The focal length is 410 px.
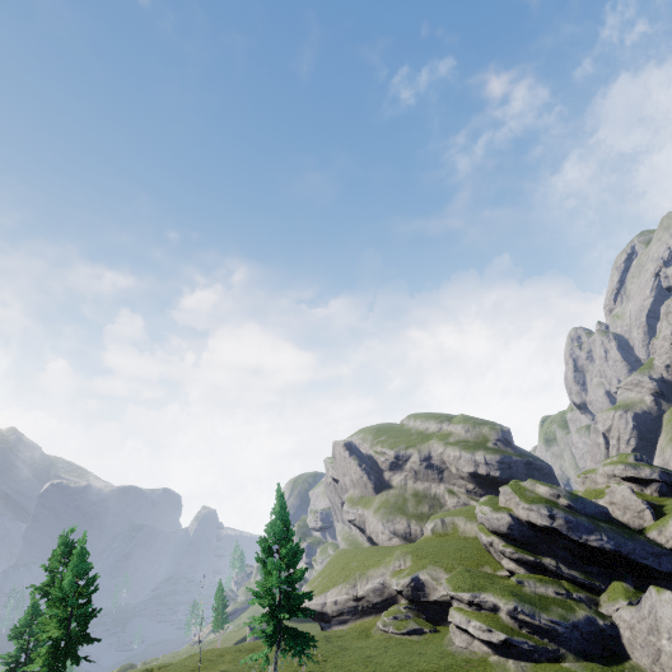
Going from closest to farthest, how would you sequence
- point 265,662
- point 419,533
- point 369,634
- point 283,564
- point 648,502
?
point 265,662, point 283,564, point 369,634, point 648,502, point 419,533

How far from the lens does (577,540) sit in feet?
144

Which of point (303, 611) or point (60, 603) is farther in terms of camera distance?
point (60, 603)

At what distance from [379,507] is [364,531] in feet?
25.4

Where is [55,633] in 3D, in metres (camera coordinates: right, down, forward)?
(-21.19, 22.66, 29.27)

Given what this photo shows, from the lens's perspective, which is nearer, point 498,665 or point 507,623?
point 498,665

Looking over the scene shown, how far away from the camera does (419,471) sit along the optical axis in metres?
77.4

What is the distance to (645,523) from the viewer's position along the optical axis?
46.8 metres

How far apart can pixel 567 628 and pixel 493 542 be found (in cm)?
1100

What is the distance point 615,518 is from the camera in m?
48.6

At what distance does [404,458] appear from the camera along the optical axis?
80.2 metres

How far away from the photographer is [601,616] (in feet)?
132

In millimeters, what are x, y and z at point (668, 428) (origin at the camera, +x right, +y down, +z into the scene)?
(60690, 17667, 77227)

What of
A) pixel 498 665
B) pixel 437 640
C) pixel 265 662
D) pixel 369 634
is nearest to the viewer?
pixel 265 662

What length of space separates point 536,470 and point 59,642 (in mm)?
69580

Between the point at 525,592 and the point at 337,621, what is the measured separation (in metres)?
25.9

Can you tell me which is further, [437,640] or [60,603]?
[437,640]

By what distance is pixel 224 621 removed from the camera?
75.5m

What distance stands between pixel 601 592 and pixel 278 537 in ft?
120

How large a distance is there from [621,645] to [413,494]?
1521 inches

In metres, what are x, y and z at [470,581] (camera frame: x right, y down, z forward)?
(14.37, 26.92, 44.24)

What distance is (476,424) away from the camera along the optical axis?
80466 millimetres

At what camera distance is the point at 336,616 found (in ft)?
178
